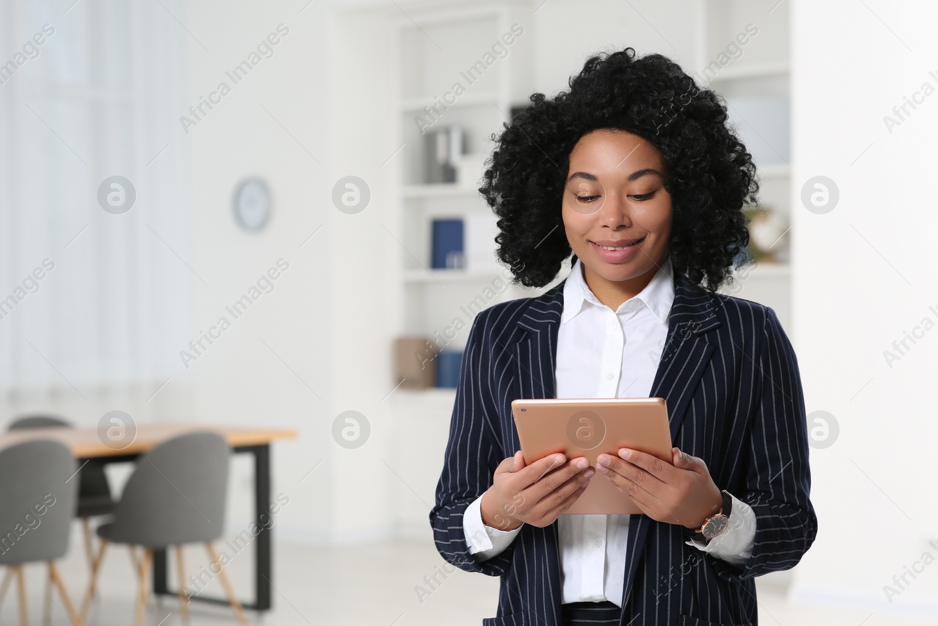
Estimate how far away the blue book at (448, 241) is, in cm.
581.6
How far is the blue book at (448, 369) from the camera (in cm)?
575.8
